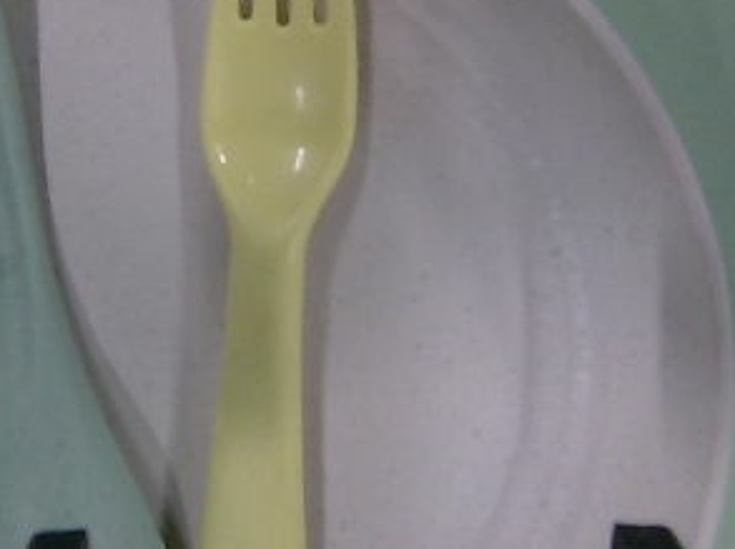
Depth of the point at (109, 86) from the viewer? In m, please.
0.187 m
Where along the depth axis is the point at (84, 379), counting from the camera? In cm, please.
19.7 cm
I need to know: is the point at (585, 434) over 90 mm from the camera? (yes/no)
yes
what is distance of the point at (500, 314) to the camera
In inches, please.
8.0 in
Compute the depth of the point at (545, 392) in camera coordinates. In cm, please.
20.8 cm
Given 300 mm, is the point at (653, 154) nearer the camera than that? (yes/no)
yes
